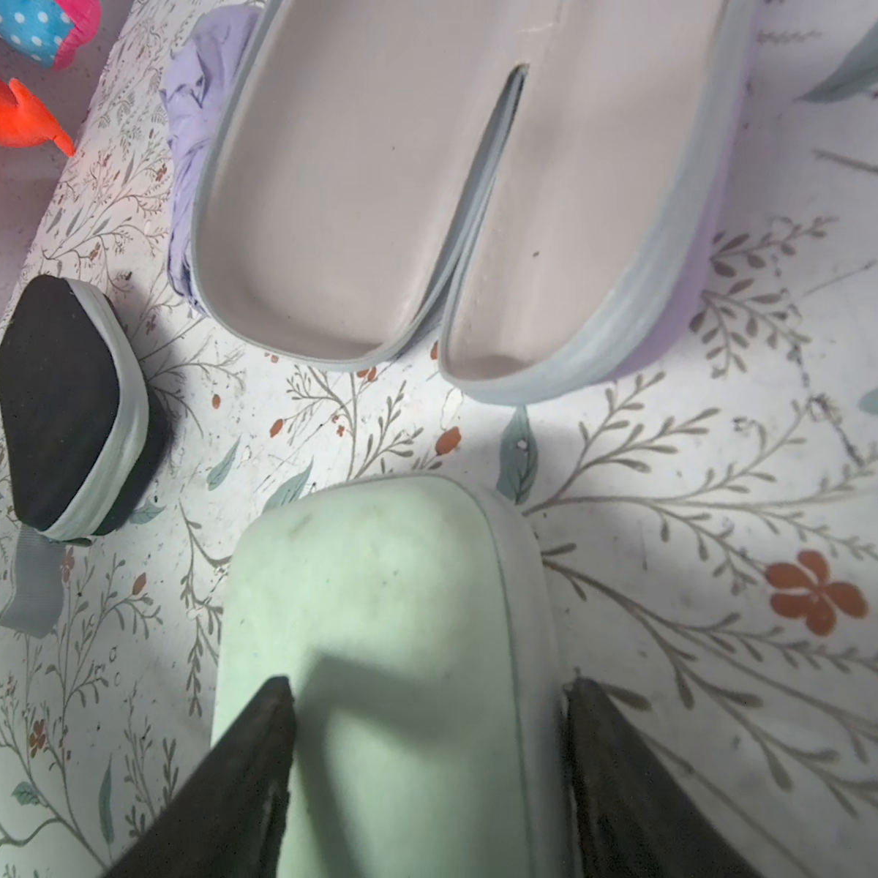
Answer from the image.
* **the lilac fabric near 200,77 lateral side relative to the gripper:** Left
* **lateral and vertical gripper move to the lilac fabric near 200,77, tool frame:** 10.4 cm left / 12.1 cm up
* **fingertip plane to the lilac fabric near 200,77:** 19.3 cm
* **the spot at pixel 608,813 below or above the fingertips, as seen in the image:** Below
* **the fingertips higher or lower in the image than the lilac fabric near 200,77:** Lower
